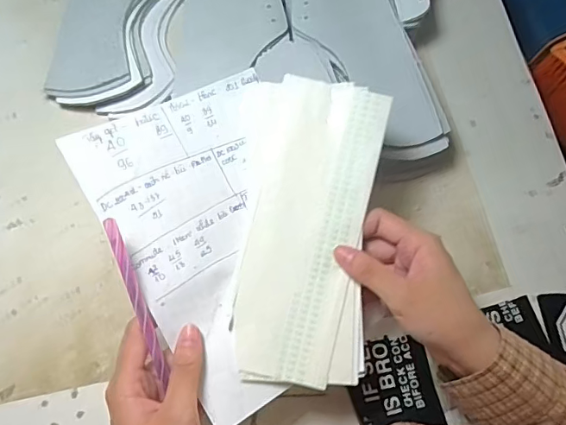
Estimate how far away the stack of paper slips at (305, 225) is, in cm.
33.5
